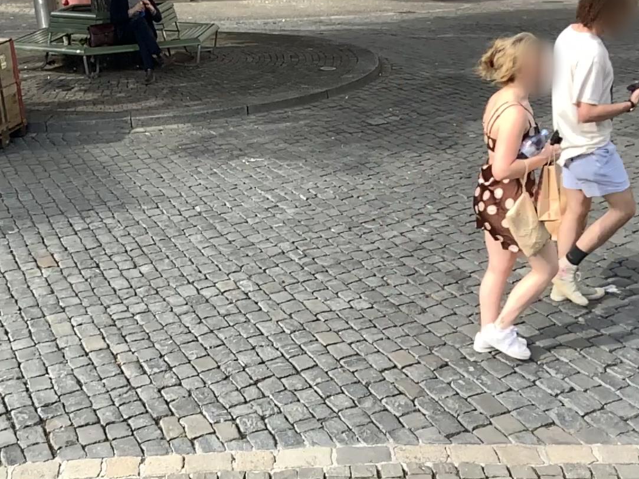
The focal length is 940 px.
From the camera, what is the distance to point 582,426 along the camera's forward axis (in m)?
4.56

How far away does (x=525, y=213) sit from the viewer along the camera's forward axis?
463cm

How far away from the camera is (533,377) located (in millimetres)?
4984

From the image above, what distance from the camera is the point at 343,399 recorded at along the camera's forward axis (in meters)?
4.76

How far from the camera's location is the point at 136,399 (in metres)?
4.73

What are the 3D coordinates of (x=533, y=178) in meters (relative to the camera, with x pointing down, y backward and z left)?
(-0.29, -4.55, -1.01)

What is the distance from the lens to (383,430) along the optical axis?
4.51 meters

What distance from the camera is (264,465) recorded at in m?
4.22

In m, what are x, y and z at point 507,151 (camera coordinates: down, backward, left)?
(-0.41, -4.49, -0.87)

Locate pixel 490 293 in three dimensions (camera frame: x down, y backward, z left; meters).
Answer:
(0.28, -4.99, -0.89)

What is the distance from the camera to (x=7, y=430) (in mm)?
4470

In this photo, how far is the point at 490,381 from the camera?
494cm
